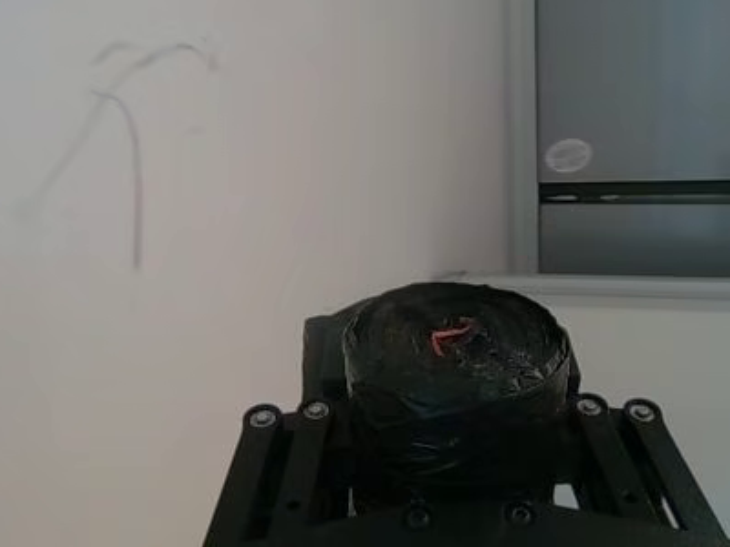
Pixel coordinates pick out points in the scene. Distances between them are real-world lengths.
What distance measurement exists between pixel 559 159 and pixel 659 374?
0.411 metres

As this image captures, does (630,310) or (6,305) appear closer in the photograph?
(6,305)

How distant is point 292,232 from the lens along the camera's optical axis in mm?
603

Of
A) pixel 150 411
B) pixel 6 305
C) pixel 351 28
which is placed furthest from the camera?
pixel 351 28

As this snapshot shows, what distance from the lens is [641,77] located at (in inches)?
38.60

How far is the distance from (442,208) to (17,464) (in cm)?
55.5

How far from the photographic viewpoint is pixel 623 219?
1022 millimetres

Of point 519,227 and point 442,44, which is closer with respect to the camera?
point 442,44

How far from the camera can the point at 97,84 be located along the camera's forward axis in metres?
0.433

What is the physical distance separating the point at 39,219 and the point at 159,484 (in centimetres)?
19.3

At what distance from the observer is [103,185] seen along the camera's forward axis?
1.448 feet

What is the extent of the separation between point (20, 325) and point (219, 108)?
204 millimetres

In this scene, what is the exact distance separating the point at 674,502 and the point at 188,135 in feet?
1.403

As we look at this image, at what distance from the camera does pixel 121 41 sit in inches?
17.59

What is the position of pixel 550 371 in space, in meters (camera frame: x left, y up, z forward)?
(-0.037, -0.020, 0.142)

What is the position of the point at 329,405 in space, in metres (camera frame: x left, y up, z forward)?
(0.007, -0.029, 0.158)

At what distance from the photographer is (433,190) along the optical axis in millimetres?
827

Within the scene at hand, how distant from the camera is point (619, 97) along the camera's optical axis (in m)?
0.998

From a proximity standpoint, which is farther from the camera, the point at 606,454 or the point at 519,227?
the point at 519,227

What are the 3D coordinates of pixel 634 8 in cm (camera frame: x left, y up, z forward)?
(-37.7, 37.3, 97.2)

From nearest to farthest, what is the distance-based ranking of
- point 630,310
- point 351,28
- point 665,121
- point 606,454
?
point 606,454, point 351,28, point 630,310, point 665,121

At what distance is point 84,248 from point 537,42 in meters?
0.801

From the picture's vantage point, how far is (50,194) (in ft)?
1.353
